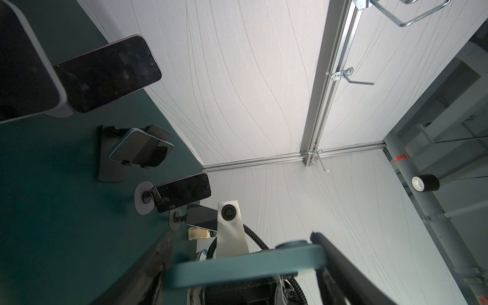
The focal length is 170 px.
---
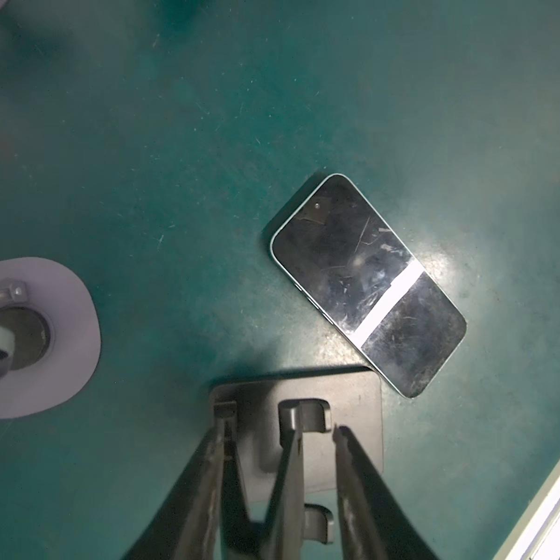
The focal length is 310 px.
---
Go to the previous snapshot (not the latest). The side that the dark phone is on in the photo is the left.
